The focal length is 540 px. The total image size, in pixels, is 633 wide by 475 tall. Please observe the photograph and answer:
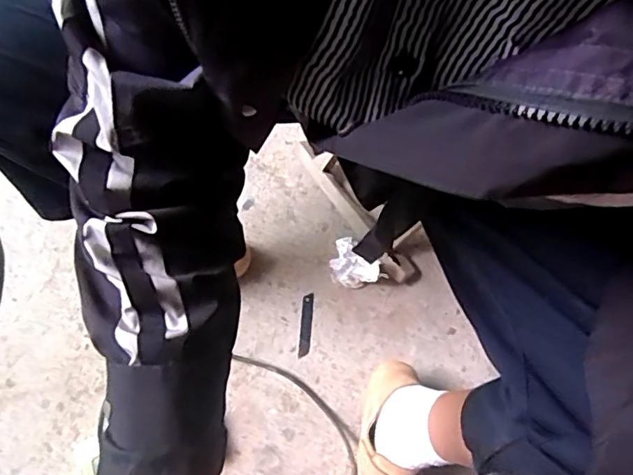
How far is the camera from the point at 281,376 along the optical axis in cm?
80.0

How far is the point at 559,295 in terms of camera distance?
0.371 m

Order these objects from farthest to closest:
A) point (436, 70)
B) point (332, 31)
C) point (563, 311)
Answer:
point (563, 311)
point (436, 70)
point (332, 31)

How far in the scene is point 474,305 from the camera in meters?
0.435

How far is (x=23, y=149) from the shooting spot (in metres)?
0.470

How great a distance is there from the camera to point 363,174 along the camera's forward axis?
49.2 centimetres

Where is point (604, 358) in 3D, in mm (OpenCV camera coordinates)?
(166, 70, 310)

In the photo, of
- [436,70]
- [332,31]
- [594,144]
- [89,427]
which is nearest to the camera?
[594,144]

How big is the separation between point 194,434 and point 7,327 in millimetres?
650

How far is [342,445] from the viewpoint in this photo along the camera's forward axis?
2.477 feet

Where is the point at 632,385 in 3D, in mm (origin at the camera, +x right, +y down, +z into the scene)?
(169, 79, 288)

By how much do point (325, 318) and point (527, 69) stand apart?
0.659 meters

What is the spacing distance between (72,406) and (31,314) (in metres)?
0.157

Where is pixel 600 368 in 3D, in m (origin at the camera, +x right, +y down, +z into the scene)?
(0.163, 0.075, 0.309)

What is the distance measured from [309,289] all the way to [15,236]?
0.491m

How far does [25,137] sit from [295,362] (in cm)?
48.7

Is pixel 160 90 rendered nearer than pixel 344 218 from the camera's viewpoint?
Yes

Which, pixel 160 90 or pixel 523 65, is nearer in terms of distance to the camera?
pixel 523 65

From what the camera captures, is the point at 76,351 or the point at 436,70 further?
the point at 76,351

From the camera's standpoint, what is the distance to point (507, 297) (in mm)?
401

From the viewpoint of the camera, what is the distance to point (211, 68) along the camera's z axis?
24.9 cm

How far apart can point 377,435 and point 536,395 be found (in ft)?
1.102

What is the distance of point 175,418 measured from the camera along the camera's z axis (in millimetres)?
309
